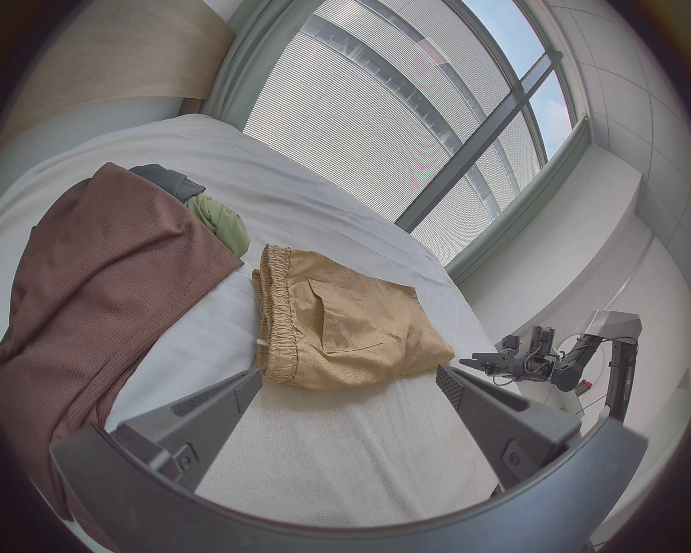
(1) The spot at column 320, row 445 vs the spot at column 316, row 245, which is nearer the lens? Tell me briefly.
Solution: the spot at column 320, row 445
(2) What's the distance from my viewpoint to the spot at column 292, row 309? Tell me briefly.
Solution: Its depth is about 21.4 centimeters.
(3) Need depth of the spot at column 336, row 233 from the camera. Tell me briefly.
Solution: Estimated at 54.0 centimeters.
(4) Please compute the straight-line distance between the spot at column 292, row 309 and the spot at column 430, row 151. Tell me briefly.
Solution: Approximately 150.3 centimeters.
(5) What's the range from the camera to the spot at column 430, row 151? Tell me briefly.
Solution: The camera is 114.1 centimeters from the spot at column 430, row 151.
(6) The spot at column 490, row 180 — depth? Tell me briefly.
Solution: Looks like 123.8 centimeters.
(7) I'm wondering how far the spot at column 387, row 174 is from the spot at column 320, row 445. Tell me briefly.
Solution: Estimated: 144.7 centimeters.
